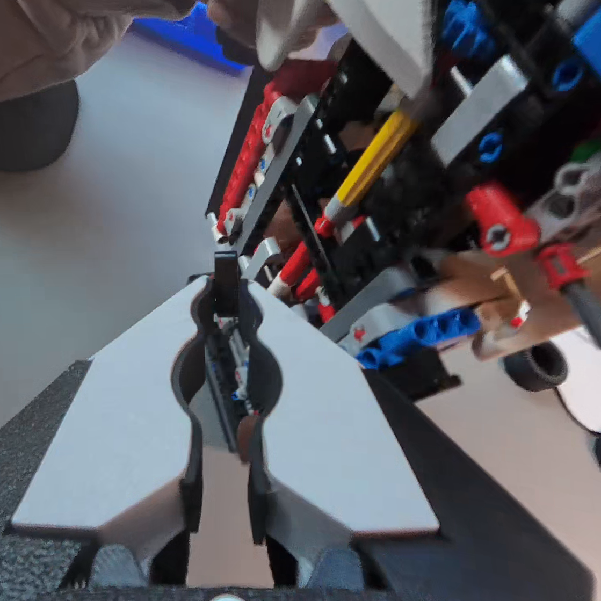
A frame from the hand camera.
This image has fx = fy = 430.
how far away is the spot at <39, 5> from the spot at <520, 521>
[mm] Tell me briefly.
Around 276 millimeters, point to point.
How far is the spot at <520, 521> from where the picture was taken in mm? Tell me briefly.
Looks like 69 millimeters.
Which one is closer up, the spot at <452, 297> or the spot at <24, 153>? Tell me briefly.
The spot at <452, 297>, by the look of it.
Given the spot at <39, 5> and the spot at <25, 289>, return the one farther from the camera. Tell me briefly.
Farther: the spot at <25, 289>
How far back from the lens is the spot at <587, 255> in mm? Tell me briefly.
It's roughly 111 millimeters from the lens.
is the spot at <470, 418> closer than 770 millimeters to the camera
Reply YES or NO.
YES
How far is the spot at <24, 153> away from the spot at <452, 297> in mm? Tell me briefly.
Roughly 311 millimeters in a straight line.
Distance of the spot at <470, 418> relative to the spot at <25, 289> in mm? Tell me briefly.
Roughly 333 millimeters.
